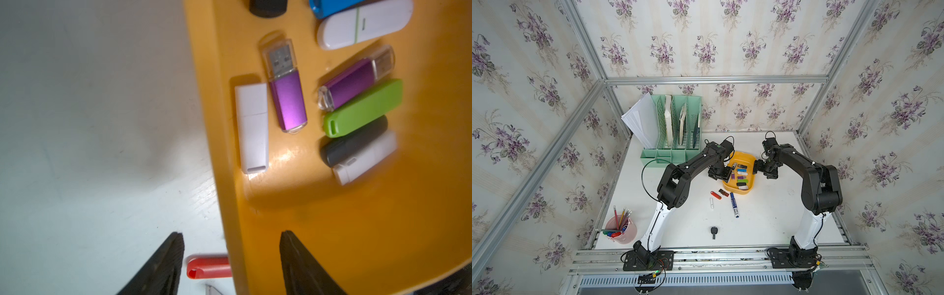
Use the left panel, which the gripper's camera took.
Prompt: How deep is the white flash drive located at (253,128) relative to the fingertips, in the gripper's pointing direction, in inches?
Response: 1.5

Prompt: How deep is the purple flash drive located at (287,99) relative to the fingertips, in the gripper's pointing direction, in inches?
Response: 1.6

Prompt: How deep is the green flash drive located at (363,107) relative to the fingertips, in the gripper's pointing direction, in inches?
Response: 1.8

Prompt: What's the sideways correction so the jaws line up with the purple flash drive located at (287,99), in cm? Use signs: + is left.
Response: -3.2

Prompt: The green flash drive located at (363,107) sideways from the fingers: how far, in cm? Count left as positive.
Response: -8.6

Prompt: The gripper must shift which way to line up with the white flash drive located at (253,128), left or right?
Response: right

